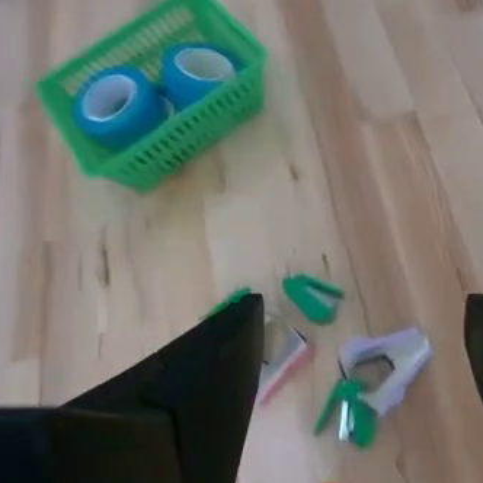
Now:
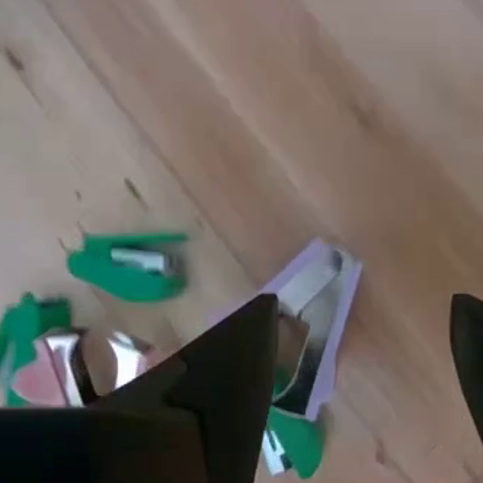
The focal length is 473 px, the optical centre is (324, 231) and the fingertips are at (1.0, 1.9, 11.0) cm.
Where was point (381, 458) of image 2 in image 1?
[398, 464]
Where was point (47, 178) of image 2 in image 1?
[282, 235]
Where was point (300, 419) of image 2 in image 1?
[372, 409]
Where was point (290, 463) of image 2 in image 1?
[352, 436]
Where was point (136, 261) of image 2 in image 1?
[316, 296]
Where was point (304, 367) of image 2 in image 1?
[385, 386]
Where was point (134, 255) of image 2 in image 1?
[317, 293]
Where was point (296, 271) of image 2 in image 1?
[396, 339]
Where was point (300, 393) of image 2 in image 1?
[377, 397]
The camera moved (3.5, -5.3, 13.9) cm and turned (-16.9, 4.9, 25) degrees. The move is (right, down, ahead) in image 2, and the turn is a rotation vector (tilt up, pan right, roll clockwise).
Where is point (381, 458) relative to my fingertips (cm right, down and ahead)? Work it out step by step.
Same point in image 1: (398, 464)
Lens distortion: small
With the camera's turn undone = (398, 464) rotated by (16.9, -4.9, -25) degrees = (408, 272)
Parallax in y = 272 - 458 = -186 px
Pixels from centre = 272 - 231 = 41 px
Depth = (focal length * move down - pixels from centre * move ahead) / parallax = (473 * (-5.3) - 41 * 13.9) / (-186) = (-2506.9 - 569.9) / (-186) = -3076.8 / (-186) = 16.5 cm
Right of the camera = (x - centre x) * depth / focal length = (381 - 324) * 16.5 / 473 = 2.0 cm
Down from the camera = (y - centre y) * depth / focal length = (458 - 231) * 16.5 / 473 = 7.9 cm
From the fingertips = (right, down, depth) - fingertips = (2.0, 7.9, 16.5) - (1.0, 1.9, 11.0) = (1.0, 6.0, 5.5) cm
Is that point where the fingertips would close? no
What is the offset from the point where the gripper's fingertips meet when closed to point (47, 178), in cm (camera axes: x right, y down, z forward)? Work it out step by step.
Same point in image 1: (282, 235)
Lens distortion: small
With the camera's turn undone = (282, 235) rotated by (16.9, -4.9, -25) degrees = (214, 123)
Parallax in x = 214 - 47 = 167 px
Pixels from centre = 214 - 324 = -110 px
Depth = (focal length * move right - pixels from centre * move ahead) / parallax = (473 * 3.5 - (-110) * 13.9) / 167 = (1655.5 - (-1529)) / 167 = 3184.5 / 167 = 19.1 cm
Right of the camera = (x - centre x) * depth / focal length = (47 - 324) * 19.1 / 473 = -11.2 cm
Down from the camera = (y - centre y) * depth / focal length = (178 - 231) * 19.1 / 473 = -2.1 cm
From the fingertips = (right, down, depth) - fingertips = (-11.2, -2.1, 19.1) - (1.0, 1.9, 11.0) = (-12.2, -4.0, 8.1) cm
Is that point where the fingertips would close? no
